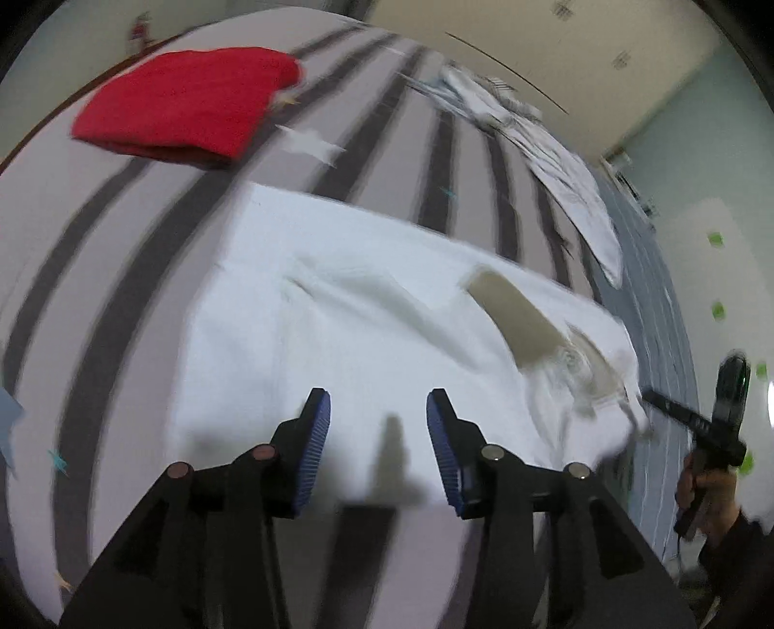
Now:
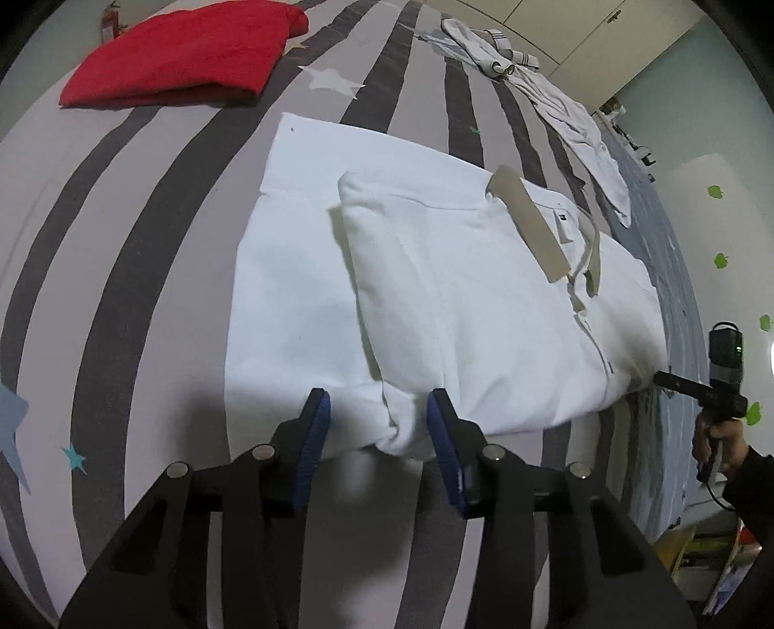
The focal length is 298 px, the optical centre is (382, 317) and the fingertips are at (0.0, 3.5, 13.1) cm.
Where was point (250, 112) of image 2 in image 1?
[228, 177]
